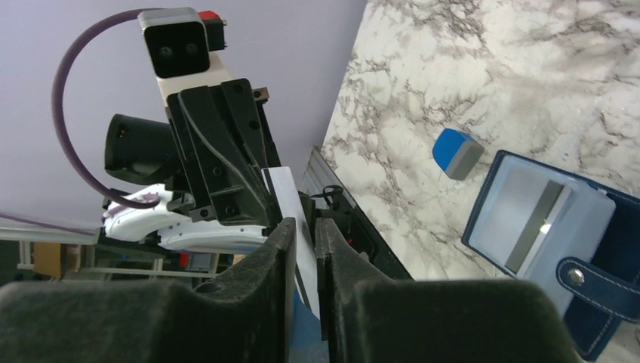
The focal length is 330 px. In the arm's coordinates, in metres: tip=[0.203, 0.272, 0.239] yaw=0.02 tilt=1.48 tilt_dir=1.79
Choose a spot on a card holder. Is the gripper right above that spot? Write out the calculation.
Card holder: pixel (598, 279)
Spot straight below the gripper: (561, 259)
Error right in the picture: about 0.021 m
Error up in the picture: about -0.017 m
Picture right, in the arm's axes = (cos(yaw), sin(yaw)) = (cos(0.02), sin(0.02)) = (1.000, 0.020)
Picture up, in the arm's axes = (-sin(yaw), cos(yaw)) = (-0.020, 1.000)
Move = error right * picture right + error up * picture up = 0.021 * (1.000, 0.020) + (-0.017) * (-0.020, 1.000) = (0.021, -0.017) m
Goal = tip + move = (0.203, 0.272) + (0.021, -0.017) = (0.224, 0.255) m
Length of the move = sqrt(0.021^2 + (-0.017)^2) = 0.027 m
Lined up (within 0.02 m)? 0.027 >= 0.02, so no
